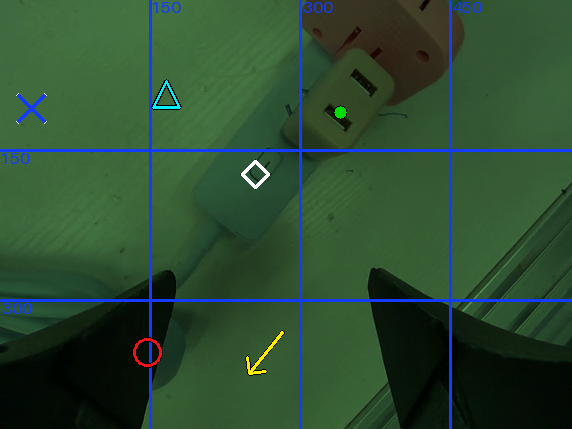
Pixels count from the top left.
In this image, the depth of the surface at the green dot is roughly 13.8 cm.
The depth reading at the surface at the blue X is 17.6 cm.
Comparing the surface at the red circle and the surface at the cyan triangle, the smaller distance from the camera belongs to the surface at the red circle.
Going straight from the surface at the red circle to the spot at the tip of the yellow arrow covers 11.5 cm.
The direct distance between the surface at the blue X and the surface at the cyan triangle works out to 6.7 cm.
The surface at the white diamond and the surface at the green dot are 6.6 cm apart.
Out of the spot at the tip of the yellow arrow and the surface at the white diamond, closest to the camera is the surface at the white diamond.
